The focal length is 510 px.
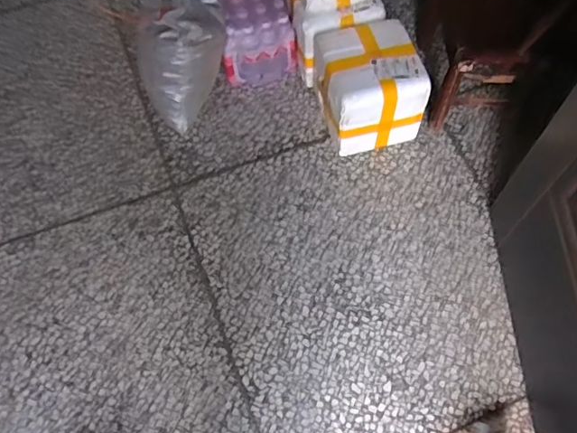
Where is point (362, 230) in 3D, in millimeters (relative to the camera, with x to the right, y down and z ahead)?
(216, 39, 1456)

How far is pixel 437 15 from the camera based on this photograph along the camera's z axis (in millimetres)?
1588

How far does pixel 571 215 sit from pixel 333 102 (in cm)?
66.6

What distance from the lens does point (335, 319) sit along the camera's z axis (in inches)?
53.00

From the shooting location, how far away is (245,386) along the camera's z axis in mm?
1284

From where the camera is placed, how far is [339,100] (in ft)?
4.405

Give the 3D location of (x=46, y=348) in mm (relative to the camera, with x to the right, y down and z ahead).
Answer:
(-613, 337, 1352)

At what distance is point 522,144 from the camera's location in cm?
141.6

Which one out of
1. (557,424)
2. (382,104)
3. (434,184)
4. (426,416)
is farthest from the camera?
(434,184)

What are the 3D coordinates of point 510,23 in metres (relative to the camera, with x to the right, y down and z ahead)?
(0.620, -0.536, 1.377)

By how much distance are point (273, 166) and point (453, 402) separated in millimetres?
831

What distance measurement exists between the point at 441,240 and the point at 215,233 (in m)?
0.646

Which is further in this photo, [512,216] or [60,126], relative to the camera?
[60,126]

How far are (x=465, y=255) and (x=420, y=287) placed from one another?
0.542 ft

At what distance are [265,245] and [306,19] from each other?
638mm

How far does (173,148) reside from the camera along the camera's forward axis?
1574mm

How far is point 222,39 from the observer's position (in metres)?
1.495

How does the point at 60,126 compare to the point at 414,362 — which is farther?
the point at 60,126

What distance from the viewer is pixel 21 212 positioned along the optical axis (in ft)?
4.976

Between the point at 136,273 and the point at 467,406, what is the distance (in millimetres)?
940

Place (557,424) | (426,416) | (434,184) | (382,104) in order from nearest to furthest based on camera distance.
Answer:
(557,424)
(426,416)
(382,104)
(434,184)

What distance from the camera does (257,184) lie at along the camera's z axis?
1.527 meters

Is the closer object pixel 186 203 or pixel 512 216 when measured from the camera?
pixel 512 216
